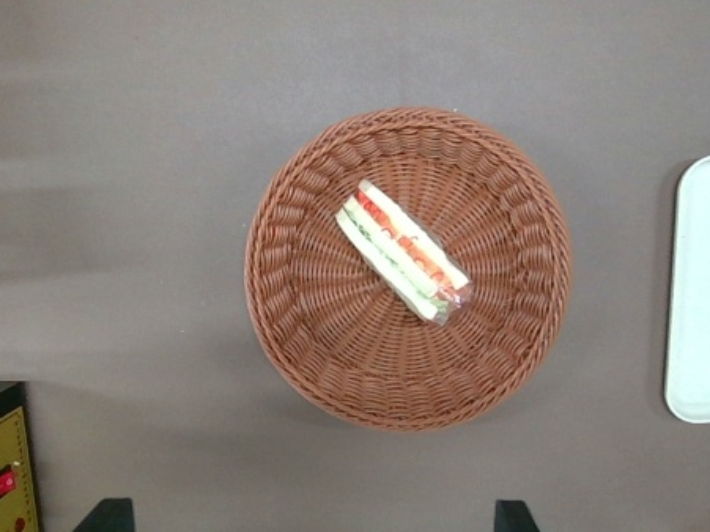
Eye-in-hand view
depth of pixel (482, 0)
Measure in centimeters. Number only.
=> 57.2
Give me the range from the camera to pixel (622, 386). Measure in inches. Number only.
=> 24.0
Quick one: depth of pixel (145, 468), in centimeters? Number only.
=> 63.8
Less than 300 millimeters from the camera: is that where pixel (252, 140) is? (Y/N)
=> N
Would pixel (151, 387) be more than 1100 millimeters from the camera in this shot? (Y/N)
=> N
